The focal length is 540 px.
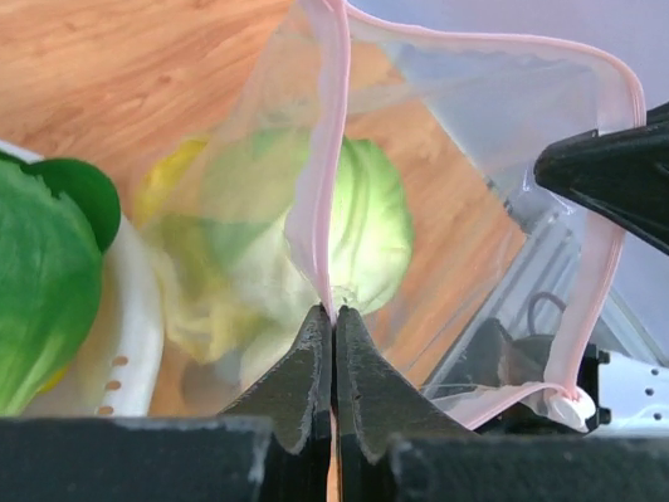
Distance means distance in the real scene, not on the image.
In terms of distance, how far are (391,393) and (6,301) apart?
0.691 feet

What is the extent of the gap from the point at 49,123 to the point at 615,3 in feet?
1.770

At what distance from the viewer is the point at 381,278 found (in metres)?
0.217

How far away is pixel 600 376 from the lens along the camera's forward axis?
415 millimetres

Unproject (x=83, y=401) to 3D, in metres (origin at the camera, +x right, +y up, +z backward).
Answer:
(-0.126, -0.076, -0.272)

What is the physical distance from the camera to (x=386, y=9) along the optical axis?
27.07 inches

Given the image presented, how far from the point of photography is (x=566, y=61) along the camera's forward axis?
0.587 ft

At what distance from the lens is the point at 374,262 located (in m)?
0.215

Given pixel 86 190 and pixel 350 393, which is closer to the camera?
pixel 350 393

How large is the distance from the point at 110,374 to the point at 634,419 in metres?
0.366

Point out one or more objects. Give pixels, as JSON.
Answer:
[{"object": "pink zipper", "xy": [336, 137]}]

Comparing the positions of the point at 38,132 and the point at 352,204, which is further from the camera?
the point at 38,132

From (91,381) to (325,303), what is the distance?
7.34 inches

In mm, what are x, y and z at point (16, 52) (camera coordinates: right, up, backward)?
(-249, 156, -426)

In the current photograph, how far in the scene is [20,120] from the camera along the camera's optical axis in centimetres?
41.1

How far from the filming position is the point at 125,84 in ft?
1.522

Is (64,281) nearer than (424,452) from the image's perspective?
No

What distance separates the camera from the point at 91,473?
3.2 centimetres
